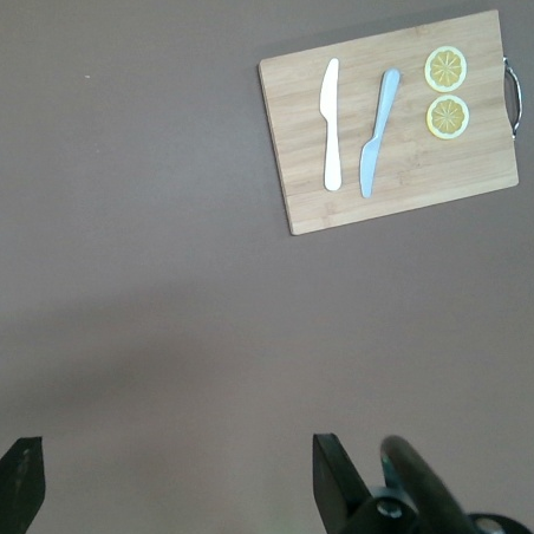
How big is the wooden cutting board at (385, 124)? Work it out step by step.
Actual size ~ 33.2 cm
Endpoints: (275, 148), (503, 99)
Apparent size = sqrt((503 - 275)**2 + (148 - 99)**2) = 233 px
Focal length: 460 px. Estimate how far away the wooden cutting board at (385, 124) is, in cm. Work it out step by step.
Depth = focal length * actual size / apparent size = 460 * 33.2 / 233 = 65.5 cm
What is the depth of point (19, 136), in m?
0.621
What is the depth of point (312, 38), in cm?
62.4
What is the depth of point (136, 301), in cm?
65.5
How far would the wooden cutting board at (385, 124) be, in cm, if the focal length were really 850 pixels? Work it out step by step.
Depth = focal length * actual size / apparent size = 850 * 33.2 / 233 = 121.1 cm
